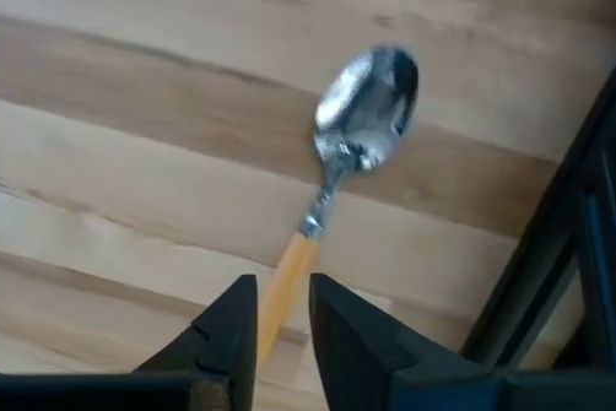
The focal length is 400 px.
[request] For a loop over y counting up from 0 in top-left-origin pixel coordinates, which is reached first, the wooden handle at 279,299 or the spoon at 366,106?
[reply] The spoon.
[request] In a 180-degree rotated copy of this photo, is the gripper to the right of the spoon at 366,106?
[reply] Yes.
